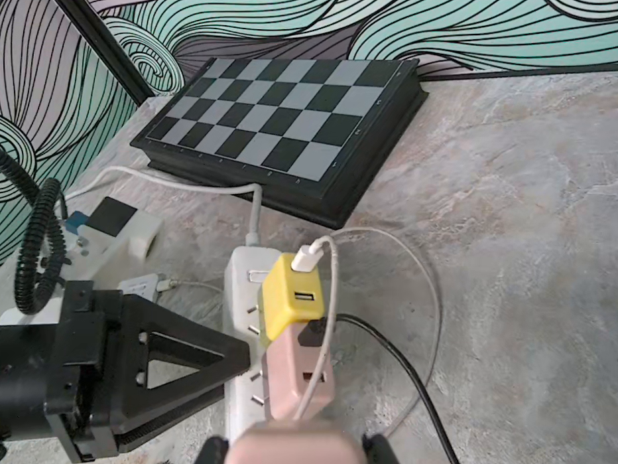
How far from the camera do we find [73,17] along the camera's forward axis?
70.0cm

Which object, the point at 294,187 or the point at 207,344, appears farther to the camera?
the point at 294,187

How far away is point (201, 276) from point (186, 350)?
0.182 meters

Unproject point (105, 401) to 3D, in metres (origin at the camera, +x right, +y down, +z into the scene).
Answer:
(-0.105, 0.080, 0.228)

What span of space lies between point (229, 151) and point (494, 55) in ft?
0.972

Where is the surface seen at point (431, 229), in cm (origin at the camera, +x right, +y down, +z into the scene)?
(9.8, -0.3, 36.7)

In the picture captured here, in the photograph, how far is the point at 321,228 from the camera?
422 millimetres

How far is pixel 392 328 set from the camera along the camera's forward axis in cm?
33.0

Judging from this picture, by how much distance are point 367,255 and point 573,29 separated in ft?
0.913

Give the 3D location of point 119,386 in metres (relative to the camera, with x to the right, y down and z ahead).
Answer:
(-0.099, 0.074, 0.232)

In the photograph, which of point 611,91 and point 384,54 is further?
point 384,54

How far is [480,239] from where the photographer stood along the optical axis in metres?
0.343

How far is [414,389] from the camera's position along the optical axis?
0.983ft

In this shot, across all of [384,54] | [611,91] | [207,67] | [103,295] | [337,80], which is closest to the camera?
[103,295]

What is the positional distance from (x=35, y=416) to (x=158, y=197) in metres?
0.380

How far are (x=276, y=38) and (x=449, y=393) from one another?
0.465 m

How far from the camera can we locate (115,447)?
0.790ft

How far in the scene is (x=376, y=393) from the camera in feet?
1.010

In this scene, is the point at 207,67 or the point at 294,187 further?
the point at 207,67

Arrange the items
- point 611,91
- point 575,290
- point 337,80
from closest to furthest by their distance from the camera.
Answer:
point 575,290, point 611,91, point 337,80

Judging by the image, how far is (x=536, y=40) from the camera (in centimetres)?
43.8

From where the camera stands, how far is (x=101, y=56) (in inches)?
29.62

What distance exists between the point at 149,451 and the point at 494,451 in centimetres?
25.1
